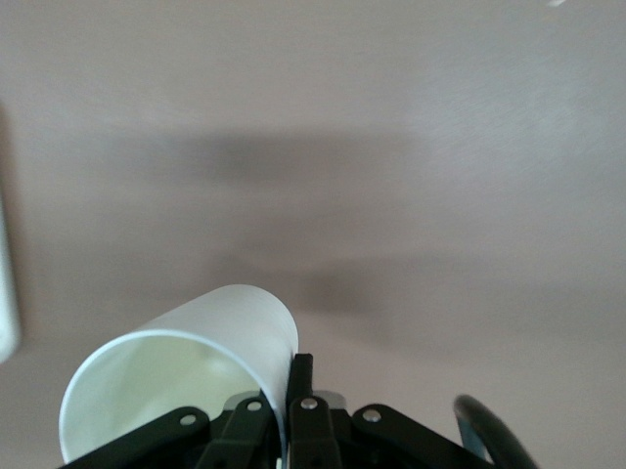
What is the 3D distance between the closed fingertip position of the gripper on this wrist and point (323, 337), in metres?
0.106

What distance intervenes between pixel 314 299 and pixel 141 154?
0.506ft

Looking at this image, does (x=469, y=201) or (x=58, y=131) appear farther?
(x=58, y=131)

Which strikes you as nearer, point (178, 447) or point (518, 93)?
point (178, 447)

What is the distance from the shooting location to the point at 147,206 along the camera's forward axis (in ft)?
0.867

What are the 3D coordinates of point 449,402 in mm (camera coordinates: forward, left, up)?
(265, -94, -117)

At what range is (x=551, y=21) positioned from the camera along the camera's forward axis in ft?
0.670

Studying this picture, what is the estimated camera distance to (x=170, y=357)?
17.1 centimetres

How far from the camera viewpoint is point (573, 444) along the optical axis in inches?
10.18

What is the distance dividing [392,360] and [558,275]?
0.120m

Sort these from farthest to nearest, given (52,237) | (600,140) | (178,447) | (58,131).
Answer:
(52,237)
(58,131)
(600,140)
(178,447)

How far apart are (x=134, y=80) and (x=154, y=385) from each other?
0.193 metres

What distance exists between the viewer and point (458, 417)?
8.16 inches

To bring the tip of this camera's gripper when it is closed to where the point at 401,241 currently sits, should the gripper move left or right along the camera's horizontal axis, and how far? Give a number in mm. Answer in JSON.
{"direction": "right", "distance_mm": 66}

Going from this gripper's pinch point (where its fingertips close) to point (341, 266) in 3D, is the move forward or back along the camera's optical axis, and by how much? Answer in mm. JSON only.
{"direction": "forward", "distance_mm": 90}

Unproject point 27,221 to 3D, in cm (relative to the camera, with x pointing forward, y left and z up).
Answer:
(28.1, 21.6, 1.1)

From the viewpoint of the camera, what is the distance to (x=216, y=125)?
0.802ft

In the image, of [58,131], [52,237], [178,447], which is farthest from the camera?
[52,237]

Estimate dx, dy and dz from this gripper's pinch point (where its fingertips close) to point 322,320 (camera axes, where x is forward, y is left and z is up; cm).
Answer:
(10.1, -1.6, 0.0)

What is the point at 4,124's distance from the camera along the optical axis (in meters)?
0.266

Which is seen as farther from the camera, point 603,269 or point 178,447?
point 603,269

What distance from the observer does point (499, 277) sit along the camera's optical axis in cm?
24.0

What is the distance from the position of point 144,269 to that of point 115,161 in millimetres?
79

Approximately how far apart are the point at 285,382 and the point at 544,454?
0.236 metres

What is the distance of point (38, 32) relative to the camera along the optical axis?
0.811 ft

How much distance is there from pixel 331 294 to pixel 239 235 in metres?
0.075

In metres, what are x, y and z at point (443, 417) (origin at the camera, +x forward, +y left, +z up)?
(0.268, -0.092, -0.130)
